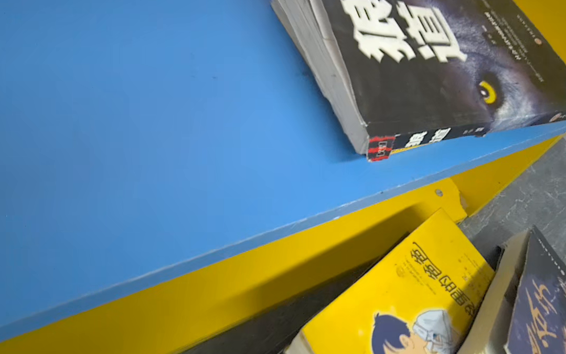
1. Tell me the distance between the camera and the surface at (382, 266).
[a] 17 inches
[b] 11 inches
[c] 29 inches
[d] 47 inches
[b]
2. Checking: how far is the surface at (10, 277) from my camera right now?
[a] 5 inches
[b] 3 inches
[a]
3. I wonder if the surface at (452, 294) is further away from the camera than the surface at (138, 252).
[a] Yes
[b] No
[a]
